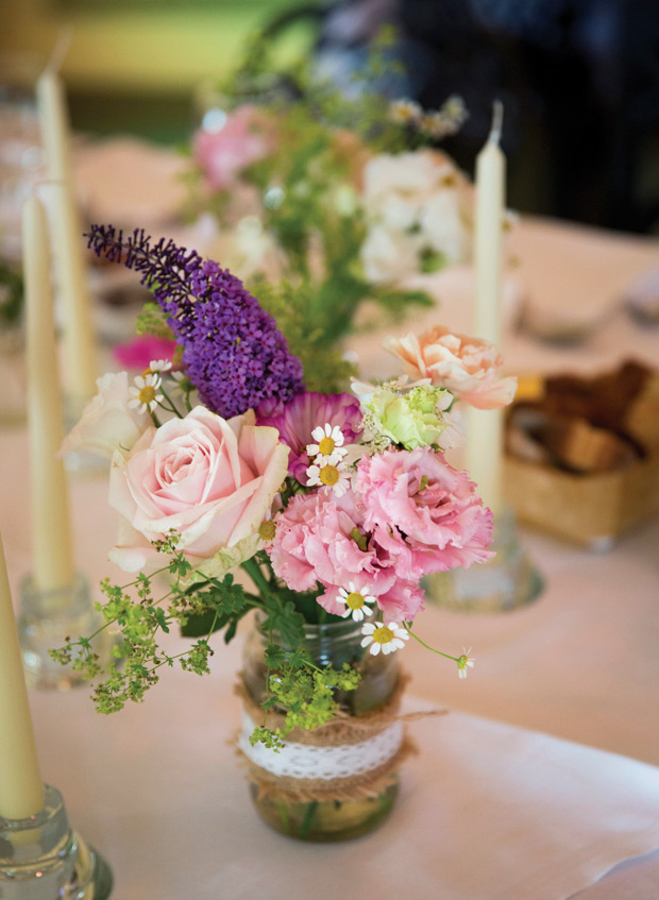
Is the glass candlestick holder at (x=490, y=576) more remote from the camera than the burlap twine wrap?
yep

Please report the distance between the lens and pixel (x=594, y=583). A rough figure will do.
Pixel (x=594, y=583) lies at roughly 96 cm from the camera.

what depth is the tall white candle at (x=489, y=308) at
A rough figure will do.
Seen from the camera, the tall white candle at (x=489, y=308) lies at a depth of 88 cm.

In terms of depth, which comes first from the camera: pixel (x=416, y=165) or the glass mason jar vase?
Depth-wise, of pixel (x=416, y=165) and the glass mason jar vase, the nearer is the glass mason jar vase.

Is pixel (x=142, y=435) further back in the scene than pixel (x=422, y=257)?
nope

